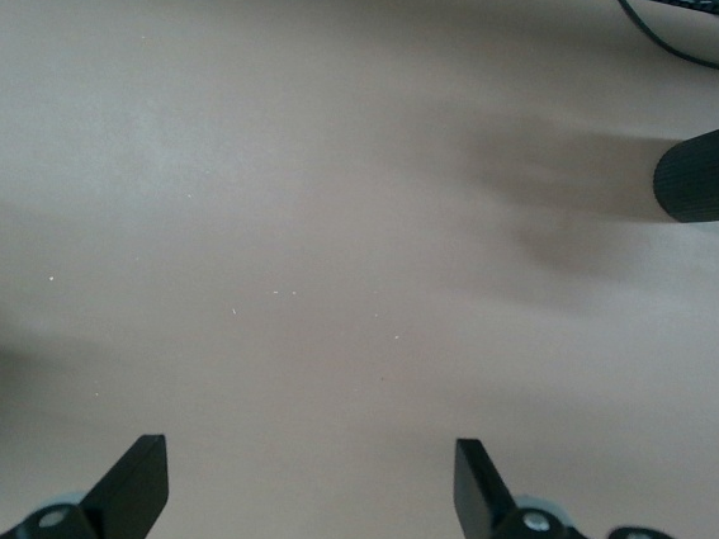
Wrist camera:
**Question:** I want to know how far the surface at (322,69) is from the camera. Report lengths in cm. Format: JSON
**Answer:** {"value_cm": 56.0}

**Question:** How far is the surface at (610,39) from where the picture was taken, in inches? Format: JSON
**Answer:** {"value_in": 22.2}

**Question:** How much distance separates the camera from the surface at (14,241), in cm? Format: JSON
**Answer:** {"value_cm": 56.4}

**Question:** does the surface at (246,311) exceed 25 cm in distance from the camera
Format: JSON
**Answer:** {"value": true}

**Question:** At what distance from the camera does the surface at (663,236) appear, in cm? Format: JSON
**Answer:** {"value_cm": 57.7}

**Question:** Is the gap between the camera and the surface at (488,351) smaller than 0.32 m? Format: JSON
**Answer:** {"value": false}

